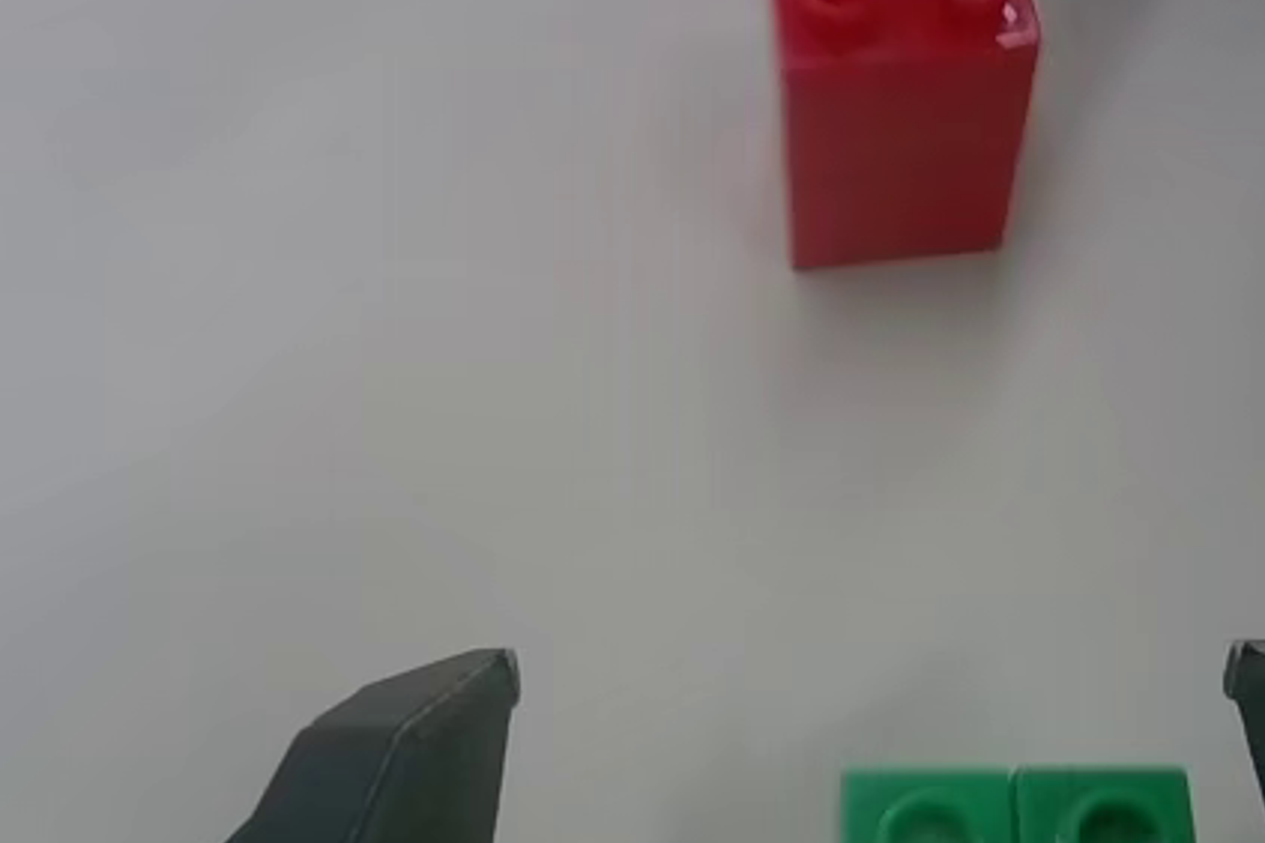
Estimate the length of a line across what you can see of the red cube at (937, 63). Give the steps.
Physical size ≈ 3.3 cm
Edges: (780, 75), (1037, 56)
Size in the image = sqrt((1037 - 780)^2 + (75 - 56)^2) = 258 px
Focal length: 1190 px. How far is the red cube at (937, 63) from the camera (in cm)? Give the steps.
Depth = focal length * physical size / size in the image = 1190 * 3.3 / 258 = 15.2 cm
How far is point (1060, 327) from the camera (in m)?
0.170
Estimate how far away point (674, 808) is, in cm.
14.1
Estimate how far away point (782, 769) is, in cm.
14.2
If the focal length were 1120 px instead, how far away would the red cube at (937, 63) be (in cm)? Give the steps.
Depth = focal length * physical size / size in the image = 1120 * 3.3 / 258 = 14.3 cm
